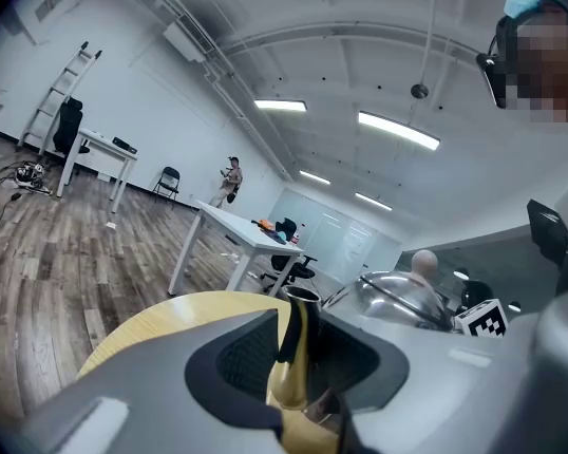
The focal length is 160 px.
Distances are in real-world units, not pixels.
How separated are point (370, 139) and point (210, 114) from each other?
383.2 centimetres

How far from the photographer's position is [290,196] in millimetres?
6587

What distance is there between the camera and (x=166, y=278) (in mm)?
1232

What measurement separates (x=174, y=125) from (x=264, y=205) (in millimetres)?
4255

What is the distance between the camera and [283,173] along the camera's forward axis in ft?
20.321

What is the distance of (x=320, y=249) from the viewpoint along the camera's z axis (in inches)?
225.39

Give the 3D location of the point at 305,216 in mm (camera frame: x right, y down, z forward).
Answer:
(842, -398, 6188)

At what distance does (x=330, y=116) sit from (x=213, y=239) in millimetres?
3749

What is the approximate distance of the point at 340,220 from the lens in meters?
5.660

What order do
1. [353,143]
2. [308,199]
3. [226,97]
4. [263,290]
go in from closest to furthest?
1. [263,290]
2. [226,97]
3. [353,143]
4. [308,199]

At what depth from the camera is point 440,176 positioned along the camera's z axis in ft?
8.708

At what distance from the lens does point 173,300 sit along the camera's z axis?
9.23 inches

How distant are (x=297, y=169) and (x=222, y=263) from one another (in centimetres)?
541.6

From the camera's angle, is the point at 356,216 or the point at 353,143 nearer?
the point at 353,143

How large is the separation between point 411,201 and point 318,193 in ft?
11.127

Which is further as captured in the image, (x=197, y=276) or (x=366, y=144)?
(x=366, y=144)

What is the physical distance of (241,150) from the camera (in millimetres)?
4481

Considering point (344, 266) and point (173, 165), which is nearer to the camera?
point (173, 165)

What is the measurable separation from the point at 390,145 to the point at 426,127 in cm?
101.3

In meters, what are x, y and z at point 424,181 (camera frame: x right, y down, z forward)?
(3.591, -1.240, 3.153)

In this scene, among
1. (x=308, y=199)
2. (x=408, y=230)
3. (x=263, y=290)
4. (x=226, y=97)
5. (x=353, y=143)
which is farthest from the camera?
(x=308, y=199)

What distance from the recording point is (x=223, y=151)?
4.035 metres

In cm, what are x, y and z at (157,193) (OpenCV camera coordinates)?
(-279.1, -74.9, 305.5)
